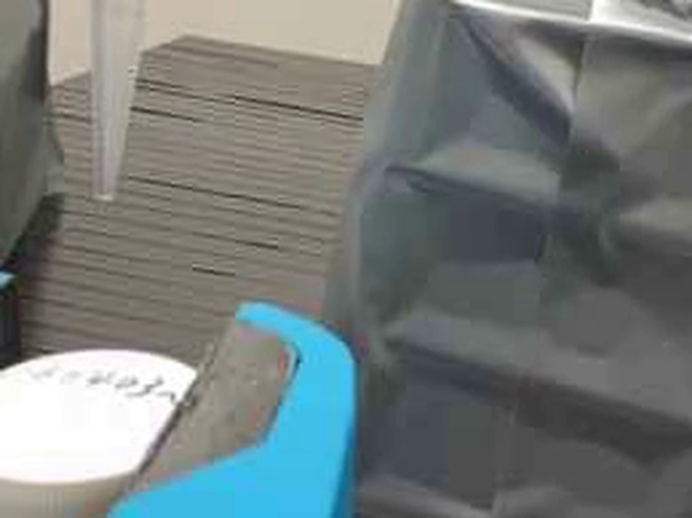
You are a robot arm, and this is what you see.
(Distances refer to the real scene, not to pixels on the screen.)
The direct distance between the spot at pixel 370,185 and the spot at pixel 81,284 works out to 6.4 inches.
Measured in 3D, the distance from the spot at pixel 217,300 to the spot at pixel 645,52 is 7.4 inches.
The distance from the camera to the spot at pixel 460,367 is 9.2 inches.
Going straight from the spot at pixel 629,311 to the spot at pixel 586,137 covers 1.4 inches.
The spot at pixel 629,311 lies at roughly 8.7 inches from the camera.
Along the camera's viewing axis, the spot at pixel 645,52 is 8.0 inches out.
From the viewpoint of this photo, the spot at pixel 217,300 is 14.2 inches away.
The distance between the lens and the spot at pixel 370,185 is 8.8 inches.
